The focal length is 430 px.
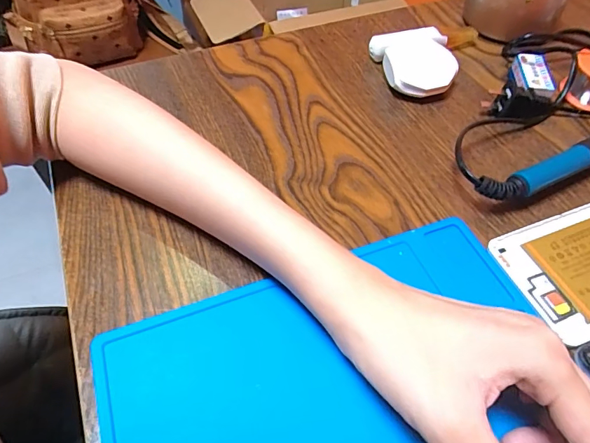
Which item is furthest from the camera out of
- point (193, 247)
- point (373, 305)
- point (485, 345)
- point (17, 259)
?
point (17, 259)

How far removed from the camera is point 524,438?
0.19 m

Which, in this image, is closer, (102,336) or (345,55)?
(102,336)

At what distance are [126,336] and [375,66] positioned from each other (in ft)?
1.00

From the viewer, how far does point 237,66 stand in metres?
0.38

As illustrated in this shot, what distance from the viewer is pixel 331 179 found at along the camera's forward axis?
0.30 meters

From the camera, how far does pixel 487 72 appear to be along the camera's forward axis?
38.6cm

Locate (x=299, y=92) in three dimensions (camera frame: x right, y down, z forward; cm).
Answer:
(0.4, -10.9, 35.9)

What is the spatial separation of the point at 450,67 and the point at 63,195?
0.31 meters

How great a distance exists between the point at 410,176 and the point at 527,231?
0.273ft

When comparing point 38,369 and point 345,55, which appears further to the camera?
point 38,369

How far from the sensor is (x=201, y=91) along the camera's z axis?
1.174 feet

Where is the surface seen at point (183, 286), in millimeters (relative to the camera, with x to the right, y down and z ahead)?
(-65, 38, 247)

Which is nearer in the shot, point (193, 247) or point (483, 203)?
point (193, 247)

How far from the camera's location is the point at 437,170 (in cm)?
30.7

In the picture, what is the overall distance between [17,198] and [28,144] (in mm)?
1223

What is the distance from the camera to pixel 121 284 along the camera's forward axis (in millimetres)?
246

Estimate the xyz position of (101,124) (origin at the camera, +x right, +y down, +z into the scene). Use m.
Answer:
(-0.114, -0.057, 0.250)

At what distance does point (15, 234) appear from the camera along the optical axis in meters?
1.20

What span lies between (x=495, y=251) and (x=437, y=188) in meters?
0.06

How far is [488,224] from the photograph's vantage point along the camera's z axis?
27.9 cm

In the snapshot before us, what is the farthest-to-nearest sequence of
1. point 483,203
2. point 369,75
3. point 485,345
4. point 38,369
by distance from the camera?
point 38,369
point 369,75
point 483,203
point 485,345

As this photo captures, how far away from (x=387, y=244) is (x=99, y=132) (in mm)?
185
